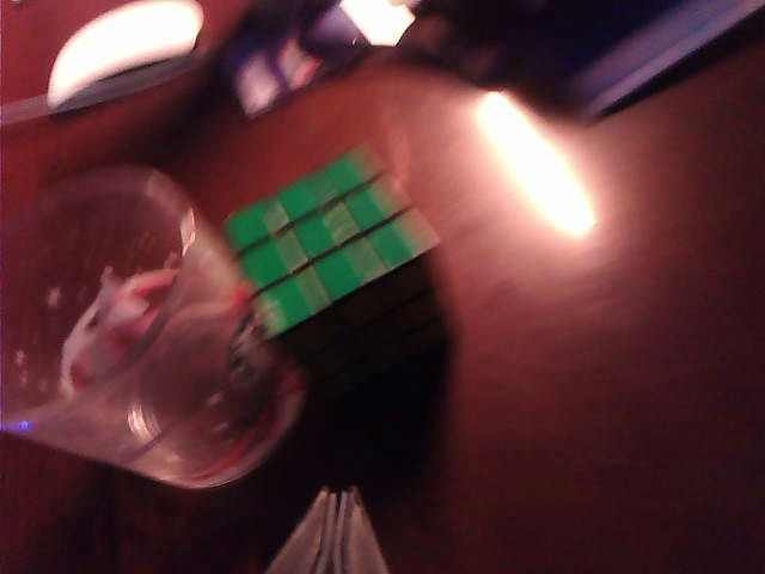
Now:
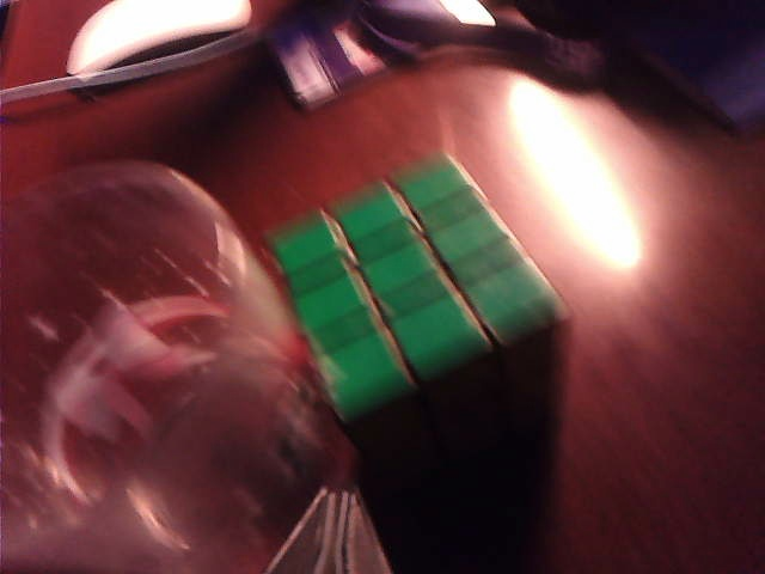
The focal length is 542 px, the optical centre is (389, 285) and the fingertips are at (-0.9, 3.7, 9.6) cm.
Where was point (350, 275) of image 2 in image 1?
[286, 248]
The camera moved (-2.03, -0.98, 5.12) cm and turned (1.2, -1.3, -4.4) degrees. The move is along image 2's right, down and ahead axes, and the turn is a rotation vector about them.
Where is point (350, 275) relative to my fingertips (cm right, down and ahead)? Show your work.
In image 1: (286, 248)
Lens distortion: small
Without the rotation = (286, 248) rotated by (-1.2, 1.3, 4.4) degrees = (301, 252)
Parallax in x = 301 - 350 = -49 px
Pixels from centre = 301 - 389 = -88 px
Depth = (focal length · move right - pixels from centre · move ahead) / parallax = (542 · (-2.03) - (-88) · 5.12) / (-49) = (-1100.26 - (-450.56)) / (-49) = -649.7 / (-49) = 13.3 cm
Right of the camera = (x - centre x) · depth / focal length = (350 - 389) · 13.3 / 542 = -1.0 cm
Down from the camera = (y - centre y) · depth / focal length = (275 - 285) · 13.3 / 542 = -0.2 cm
Offset = (right, down, depth) - fingertips = (-1.0, -0.2, 13.3) - (-0.9, 3.7, 9.6) = (-0.1, -3.9, 3.7) cm
Between the fingers? no
